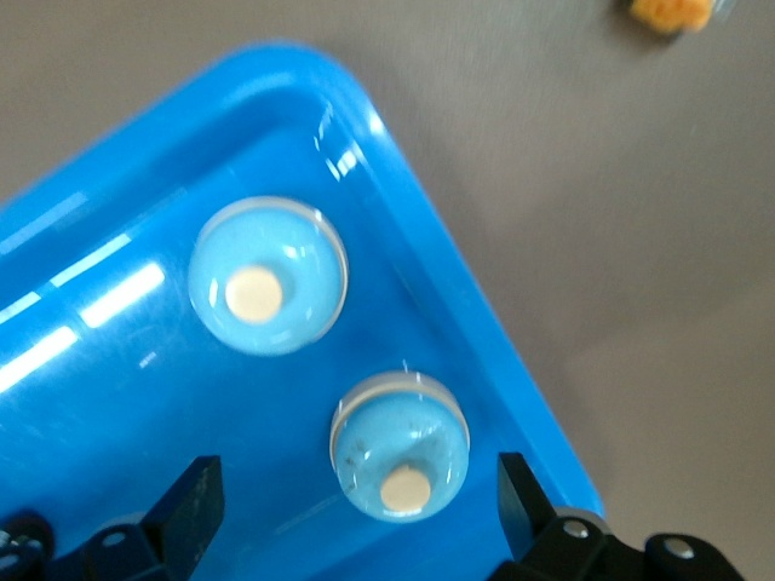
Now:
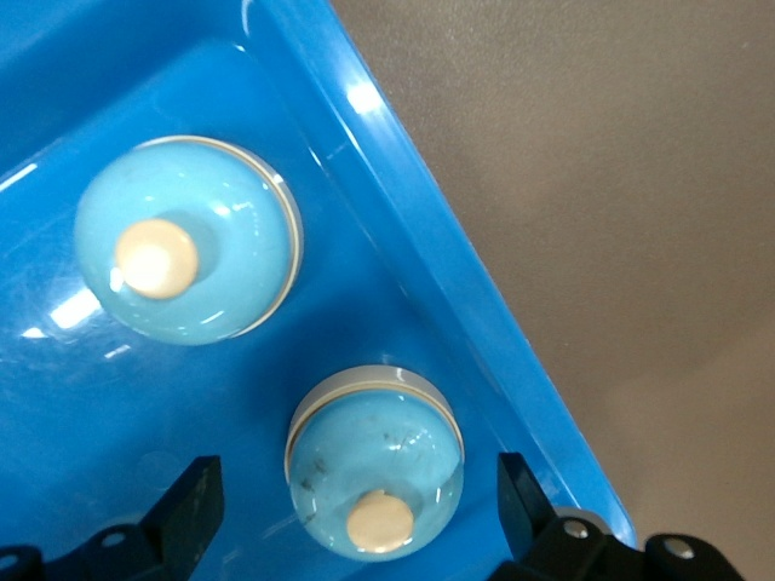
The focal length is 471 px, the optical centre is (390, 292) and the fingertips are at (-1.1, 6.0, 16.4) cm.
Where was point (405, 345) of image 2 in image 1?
[422, 353]
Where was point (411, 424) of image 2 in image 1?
[429, 416]
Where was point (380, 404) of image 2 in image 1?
[405, 402]
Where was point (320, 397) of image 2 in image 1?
[359, 395]
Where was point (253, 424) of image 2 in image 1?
[307, 415]
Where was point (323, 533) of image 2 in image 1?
[361, 499]
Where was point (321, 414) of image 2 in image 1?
[360, 408]
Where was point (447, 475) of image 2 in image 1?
[456, 457]
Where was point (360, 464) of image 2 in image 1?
[391, 446]
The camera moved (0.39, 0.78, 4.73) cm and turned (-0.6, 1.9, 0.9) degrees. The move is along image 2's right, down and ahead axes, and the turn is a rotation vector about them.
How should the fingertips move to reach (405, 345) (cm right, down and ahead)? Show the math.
In image 1: (422, 353)
Lens distortion: small
Corrected for the turn = (422, 353) rotated by (0.6, -1.9, -0.9) degrees = (407, 348)
Disparity in y = 348 - 345 = 3 px, too small to triangulate
Depth by eye ≈ 16.7 cm
Right of the camera = (x - centre x) × depth / focal length = (405 - 390) × 16.7 / 471 = 0.5 cm
Down from the camera = (y - centre y) × depth / focal length = (345 - 292) × 16.7 / 471 = 1.9 cm
Offset = (right, down, depth) - fingertips = (0.5, 1.9, 16.7) - (-1.1, 6.0, 16.4) = (1.6, -4.1, 0.3) cm
If I closed now, would that point be between the fingertips? no
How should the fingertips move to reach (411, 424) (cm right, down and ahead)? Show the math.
In image 1: (429, 416)
Lens distortion: small
Corrected for the turn = (429, 416) rotated by (0.6, -1.9, -0.9) degrees = (415, 410)
Disparity in y = 410 - 424 = -14 px
Pixels from centre = 410 - 292 = 118 px
Depth = (focal length × move down - pixels from centre × move ahead) / disparity = (471 × 0.78 - 118 × 4.73) / (-14) = (367.38 - 558.14) / (-14) = -190.76 / (-14) = 13.6 cm
Right of the camera = (x - centre x) × depth / focal length = (411 - 390) × 13.6 / 471 = 0.6 cm
Down from the camera = (y - centre y) × depth / focal length = (424 - 292) × 13.6 / 471 = 3.8 cm
Offset = (right, down, depth) - fingertips = (0.6, 3.8, 13.6) - (-1.1, 6.0, 16.4) = (1.7, -2.2, -2.8) cm
If I closed now, would that point be between the fingertips? no
